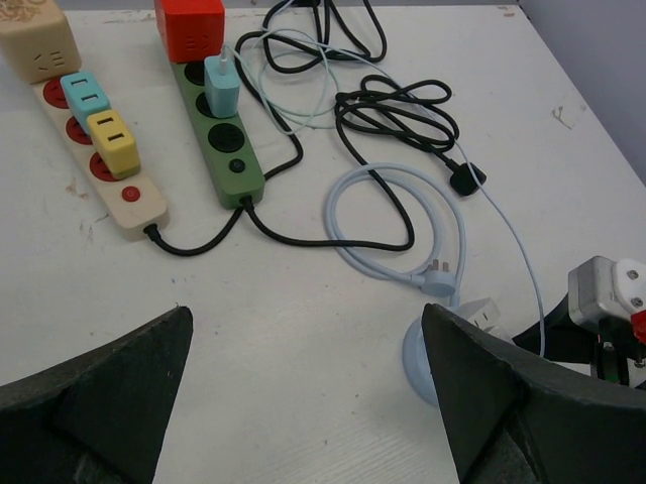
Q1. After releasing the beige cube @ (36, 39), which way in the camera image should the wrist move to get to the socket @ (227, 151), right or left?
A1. right

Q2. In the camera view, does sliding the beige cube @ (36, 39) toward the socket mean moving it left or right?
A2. right

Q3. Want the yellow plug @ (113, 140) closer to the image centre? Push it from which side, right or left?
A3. left

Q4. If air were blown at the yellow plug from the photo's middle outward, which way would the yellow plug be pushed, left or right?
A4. left

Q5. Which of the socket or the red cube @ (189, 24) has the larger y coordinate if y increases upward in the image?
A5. the red cube

